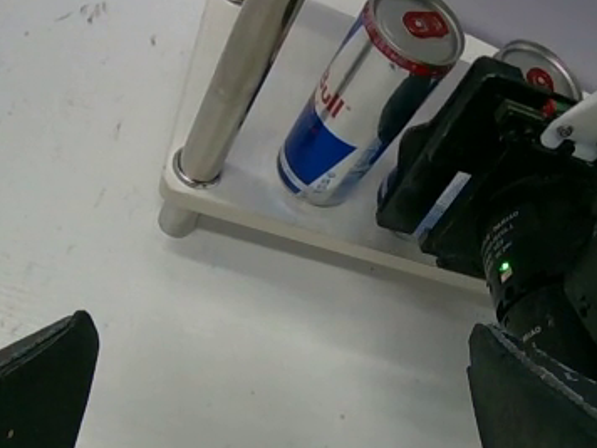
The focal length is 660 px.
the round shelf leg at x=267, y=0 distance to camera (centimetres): 26.9
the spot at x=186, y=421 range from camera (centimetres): 37.9
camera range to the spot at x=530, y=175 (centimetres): 28.1
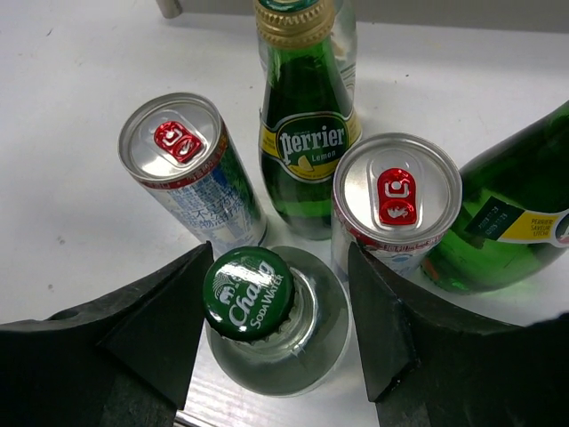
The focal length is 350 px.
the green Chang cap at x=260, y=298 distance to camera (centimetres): 9.5
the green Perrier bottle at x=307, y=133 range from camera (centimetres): 16.4
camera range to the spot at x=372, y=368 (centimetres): 10.1
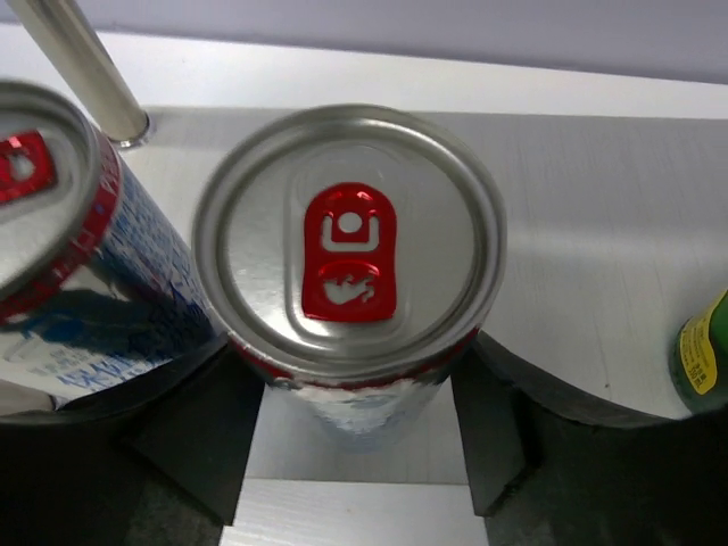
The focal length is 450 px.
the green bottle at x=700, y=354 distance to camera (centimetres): 17.4
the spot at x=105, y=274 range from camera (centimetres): 7.9
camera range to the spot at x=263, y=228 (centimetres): 7.2
